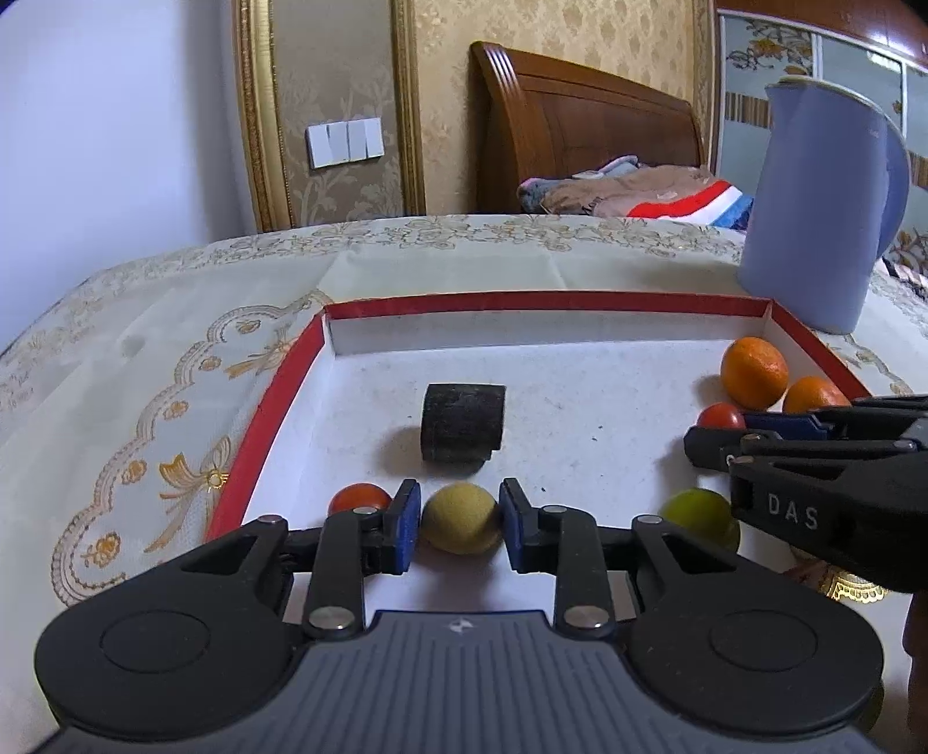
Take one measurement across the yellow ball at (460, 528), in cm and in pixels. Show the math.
Actual size ~ 2.6 cm
Edge pixels: (460, 481), (460, 555)
Apparent size = 555 - 481 = 74 px
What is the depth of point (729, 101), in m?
2.353
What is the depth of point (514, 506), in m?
0.120
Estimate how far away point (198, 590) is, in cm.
5.9
